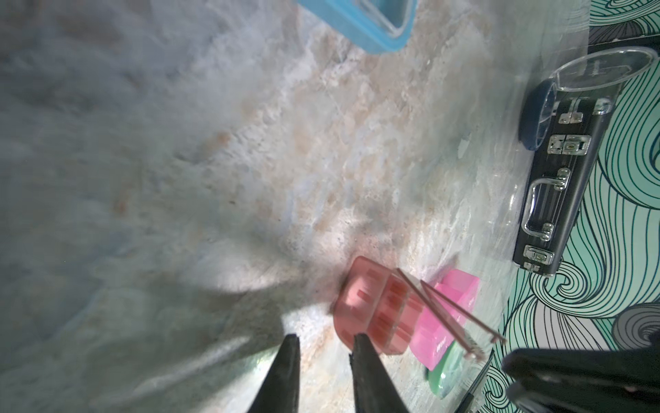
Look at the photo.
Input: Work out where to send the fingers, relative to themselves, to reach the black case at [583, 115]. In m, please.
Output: 0.346 to the right, 0.054 up, 0.267 forward
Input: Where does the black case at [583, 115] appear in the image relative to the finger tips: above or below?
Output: above
